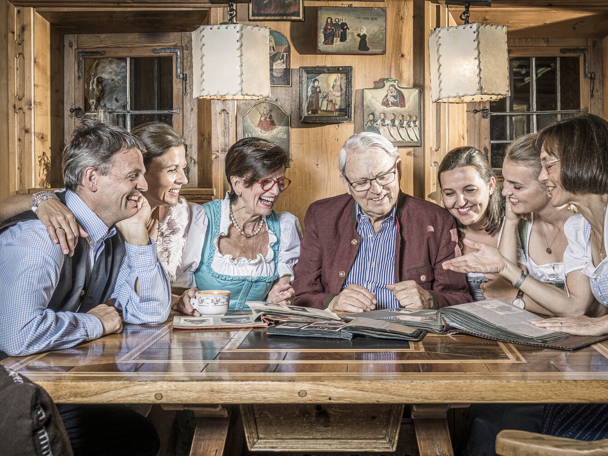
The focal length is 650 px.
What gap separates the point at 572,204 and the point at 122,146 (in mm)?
1582

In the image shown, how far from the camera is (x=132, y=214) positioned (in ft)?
7.28

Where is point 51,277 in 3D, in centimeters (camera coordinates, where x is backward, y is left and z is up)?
(-192, 73, -14)

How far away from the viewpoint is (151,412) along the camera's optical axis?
277cm

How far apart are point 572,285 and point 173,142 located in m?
1.82

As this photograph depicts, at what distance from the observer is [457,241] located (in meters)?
2.79

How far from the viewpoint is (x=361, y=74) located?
13.6 feet

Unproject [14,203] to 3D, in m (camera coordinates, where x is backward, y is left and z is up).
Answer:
(-2.55, 1.11, 0.10)

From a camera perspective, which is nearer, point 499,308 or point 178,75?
point 499,308

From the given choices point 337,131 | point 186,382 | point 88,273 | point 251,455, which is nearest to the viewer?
point 186,382

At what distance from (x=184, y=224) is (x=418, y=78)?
1.99 meters

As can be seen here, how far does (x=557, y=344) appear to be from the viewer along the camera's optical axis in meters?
1.74

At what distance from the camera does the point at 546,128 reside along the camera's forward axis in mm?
2267

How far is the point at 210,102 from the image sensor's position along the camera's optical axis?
4238 mm

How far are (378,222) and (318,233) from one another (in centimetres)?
27

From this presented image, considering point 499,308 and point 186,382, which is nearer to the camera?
point 186,382

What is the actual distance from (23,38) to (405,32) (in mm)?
2488

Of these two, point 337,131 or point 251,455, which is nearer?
point 251,455

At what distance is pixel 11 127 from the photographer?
434 centimetres

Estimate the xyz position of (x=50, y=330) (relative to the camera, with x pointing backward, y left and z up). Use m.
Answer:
(-1.81, 0.69, -0.28)

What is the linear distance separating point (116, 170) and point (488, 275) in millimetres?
1589

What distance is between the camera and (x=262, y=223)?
3.05 metres

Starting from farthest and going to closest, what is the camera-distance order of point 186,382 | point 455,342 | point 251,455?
point 251,455 > point 455,342 > point 186,382
